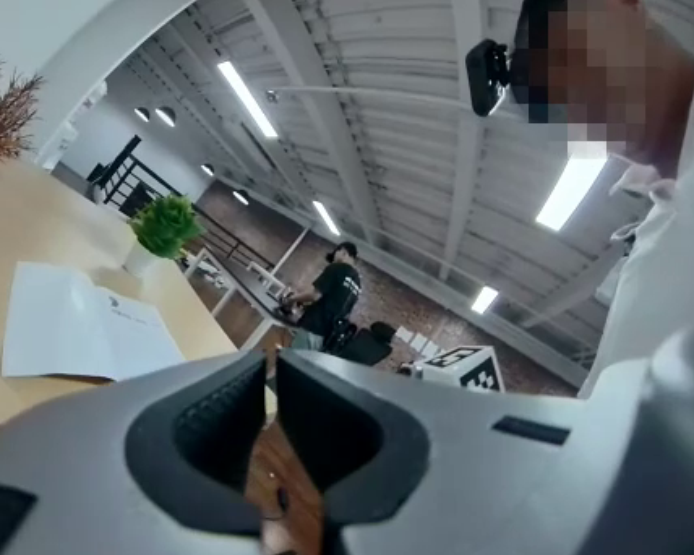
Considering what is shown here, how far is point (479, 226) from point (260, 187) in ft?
13.49

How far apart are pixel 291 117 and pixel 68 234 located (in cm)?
354.3

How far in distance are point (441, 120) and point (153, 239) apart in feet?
8.27

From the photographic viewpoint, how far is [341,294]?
185.7 cm

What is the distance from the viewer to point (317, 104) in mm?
2180

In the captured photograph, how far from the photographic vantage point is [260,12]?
1.20 meters

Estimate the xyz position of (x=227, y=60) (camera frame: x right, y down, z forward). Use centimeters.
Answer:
(-109.1, -219.9, 167.8)

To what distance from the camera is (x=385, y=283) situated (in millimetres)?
4978

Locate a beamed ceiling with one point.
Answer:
[409, 26]

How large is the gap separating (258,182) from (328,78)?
10.225 ft

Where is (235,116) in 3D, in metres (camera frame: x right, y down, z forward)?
(-1.981, -3.055, 3.650)

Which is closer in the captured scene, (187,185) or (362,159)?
(362,159)

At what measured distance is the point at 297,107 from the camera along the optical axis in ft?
9.20

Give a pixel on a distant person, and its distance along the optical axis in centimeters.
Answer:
[338, 286], 185.4 centimeters

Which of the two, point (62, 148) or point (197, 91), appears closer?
point (62, 148)

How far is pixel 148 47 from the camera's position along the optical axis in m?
2.27

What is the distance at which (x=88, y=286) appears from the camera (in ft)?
1.05

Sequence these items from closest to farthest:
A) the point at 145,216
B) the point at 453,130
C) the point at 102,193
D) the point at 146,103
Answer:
1. the point at 145,216
2. the point at 453,130
3. the point at 102,193
4. the point at 146,103

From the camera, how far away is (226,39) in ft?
6.45
